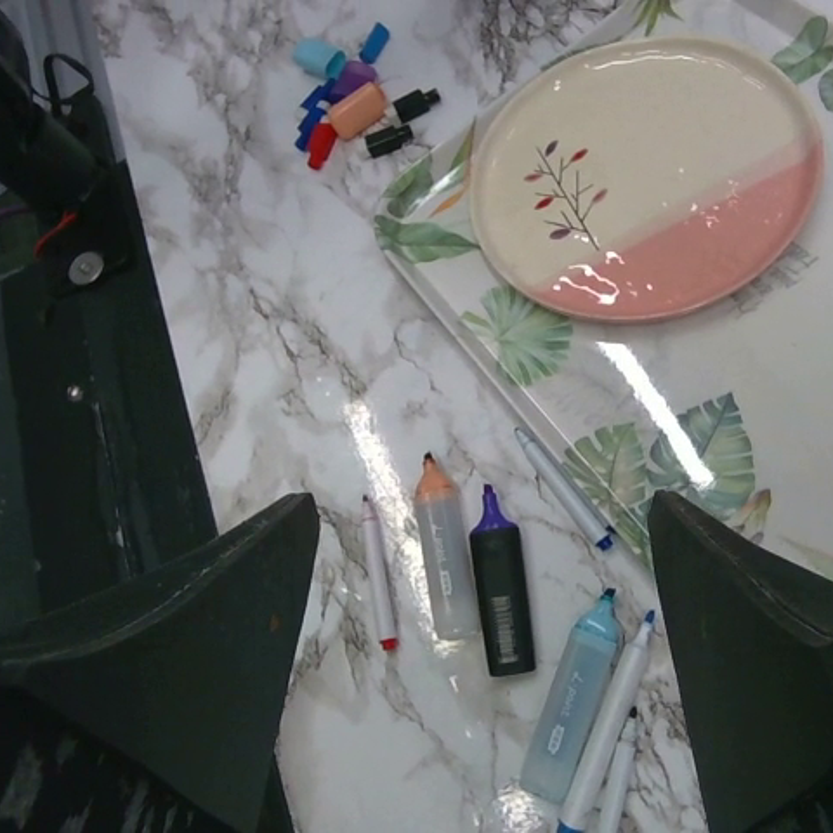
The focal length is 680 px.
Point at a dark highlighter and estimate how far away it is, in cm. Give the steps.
Location: (502, 599)
Edges: (486, 483), (514, 675)
Apparent size = √((514 - 486)² + (675 - 483)²) = 194 px
True size ≈ 10.0 cm
Depth = focal length × true size / apparent size = 680 × 10.0 / 194 = 35.1 cm
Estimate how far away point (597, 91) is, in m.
0.445
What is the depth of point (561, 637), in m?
0.348
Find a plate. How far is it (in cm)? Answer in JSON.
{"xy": [644, 174], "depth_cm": 41.3}
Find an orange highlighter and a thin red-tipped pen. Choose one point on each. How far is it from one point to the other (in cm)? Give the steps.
Orange highlighter: pixel (441, 547), depth ≈ 36.4 cm
Thin red-tipped pen: pixel (377, 573), depth ≈ 37.4 cm
Offset across the image ≈ 4.0 cm
Depth offset = 37.4 - 36.4 = 1.0 cm
Straight-line distance = √(offset across the image² + depth offset²) = √(4.0² + 1.0²) = 4.1 cm
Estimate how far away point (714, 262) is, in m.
0.380
